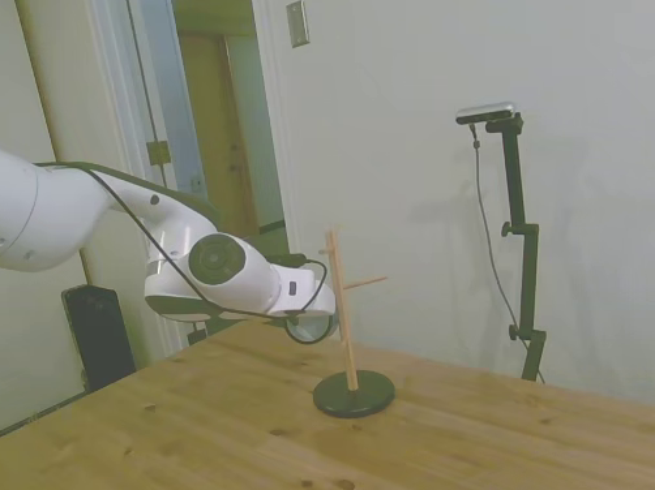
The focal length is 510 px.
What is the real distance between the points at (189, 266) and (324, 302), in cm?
23.1
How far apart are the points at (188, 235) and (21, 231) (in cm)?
24.1
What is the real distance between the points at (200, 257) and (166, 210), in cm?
10.3
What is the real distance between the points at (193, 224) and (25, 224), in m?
0.249
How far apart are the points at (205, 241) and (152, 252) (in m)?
0.110
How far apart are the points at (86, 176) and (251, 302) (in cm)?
25.6
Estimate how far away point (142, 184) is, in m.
0.652
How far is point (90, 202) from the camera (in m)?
0.559
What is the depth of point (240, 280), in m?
0.642
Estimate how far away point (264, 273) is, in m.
0.682
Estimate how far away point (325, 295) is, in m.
0.794
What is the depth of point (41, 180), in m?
0.506
